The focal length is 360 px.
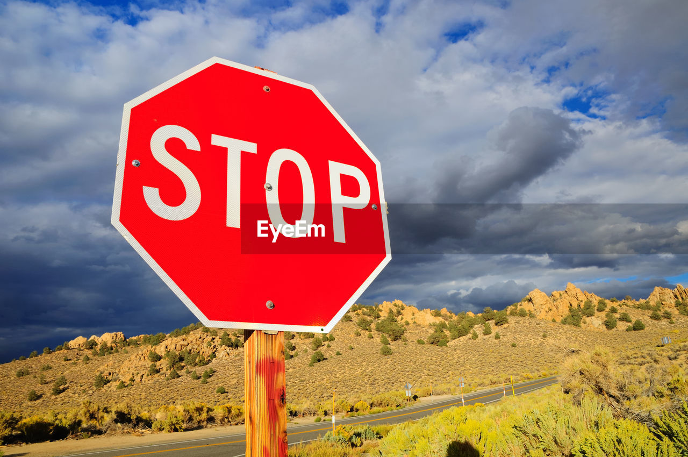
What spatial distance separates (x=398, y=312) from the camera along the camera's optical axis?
7481cm

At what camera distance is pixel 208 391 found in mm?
38625

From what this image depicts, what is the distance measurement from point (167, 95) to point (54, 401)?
51231mm

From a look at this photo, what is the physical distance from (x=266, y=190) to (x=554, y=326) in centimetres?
7323

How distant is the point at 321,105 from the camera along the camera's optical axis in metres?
1.99

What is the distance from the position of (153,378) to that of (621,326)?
78.7m

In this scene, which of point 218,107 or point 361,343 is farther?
point 361,343

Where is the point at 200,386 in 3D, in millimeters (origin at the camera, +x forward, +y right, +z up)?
(40719, -16138, -17706)

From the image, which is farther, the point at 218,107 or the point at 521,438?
the point at 521,438

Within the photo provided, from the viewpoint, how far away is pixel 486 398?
2509 centimetres

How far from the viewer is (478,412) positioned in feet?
41.6

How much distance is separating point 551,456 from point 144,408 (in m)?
29.5

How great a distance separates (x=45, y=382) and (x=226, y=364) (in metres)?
21.2

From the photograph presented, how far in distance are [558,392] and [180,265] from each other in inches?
607

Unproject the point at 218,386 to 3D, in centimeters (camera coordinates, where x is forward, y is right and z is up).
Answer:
(4016, -1389, -1746)

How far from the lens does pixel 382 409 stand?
24766 millimetres

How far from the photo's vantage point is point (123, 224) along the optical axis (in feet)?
4.07

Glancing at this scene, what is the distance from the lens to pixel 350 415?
23.1 m

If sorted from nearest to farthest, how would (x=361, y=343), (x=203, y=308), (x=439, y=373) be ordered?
(x=203, y=308) < (x=439, y=373) < (x=361, y=343)

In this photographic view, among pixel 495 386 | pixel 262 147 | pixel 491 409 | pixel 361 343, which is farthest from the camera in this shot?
pixel 361 343

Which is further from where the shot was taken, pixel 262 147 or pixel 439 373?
pixel 439 373

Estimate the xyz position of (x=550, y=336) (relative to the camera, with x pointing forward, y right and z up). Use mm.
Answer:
(57000, 32386, -17016)

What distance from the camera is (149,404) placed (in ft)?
113
